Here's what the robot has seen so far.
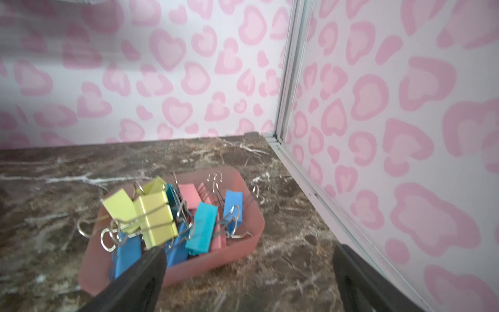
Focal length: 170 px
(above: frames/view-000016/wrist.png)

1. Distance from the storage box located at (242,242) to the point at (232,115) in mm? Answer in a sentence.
The segment joining the point at (232,115) and the storage box located at (242,242) has a length of 376 millimetres.
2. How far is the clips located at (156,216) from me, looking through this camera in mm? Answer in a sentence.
Looking through the camera, the clips located at (156,216) are about 194 millimetres away.
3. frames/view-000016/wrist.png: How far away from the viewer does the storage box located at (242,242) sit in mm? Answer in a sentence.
The camera sees the storage box located at (242,242) at a depth of 190 millimetres.
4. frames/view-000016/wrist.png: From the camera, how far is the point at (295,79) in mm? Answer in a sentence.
The point at (295,79) sits 472 millimetres from the camera.
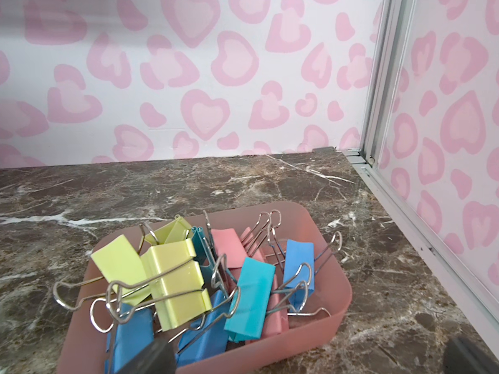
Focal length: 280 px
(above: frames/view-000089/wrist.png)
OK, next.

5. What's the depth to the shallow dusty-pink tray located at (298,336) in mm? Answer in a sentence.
The camera depth at the shallow dusty-pink tray located at (298,336) is 181 millimetres.
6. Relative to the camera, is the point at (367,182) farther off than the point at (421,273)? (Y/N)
Y
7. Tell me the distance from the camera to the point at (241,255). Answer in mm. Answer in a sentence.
The camera is separated from the point at (241,255) by 248 millimetres.
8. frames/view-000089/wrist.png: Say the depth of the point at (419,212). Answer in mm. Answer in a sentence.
The point at (419,212) has a depth from the camera of 404 millimetres.
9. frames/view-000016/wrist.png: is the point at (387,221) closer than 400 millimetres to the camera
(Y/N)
Y
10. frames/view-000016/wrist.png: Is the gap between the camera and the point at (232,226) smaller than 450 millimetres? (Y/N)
Y
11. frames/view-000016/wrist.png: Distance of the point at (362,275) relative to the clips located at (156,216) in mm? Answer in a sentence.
The distance separating the clips located at (156,216) and the point at (362,275) is roughly 193 millimetres.
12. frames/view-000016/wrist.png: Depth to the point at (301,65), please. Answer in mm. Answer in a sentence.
The point at (301,65) is at a depth of 450 millimetres.
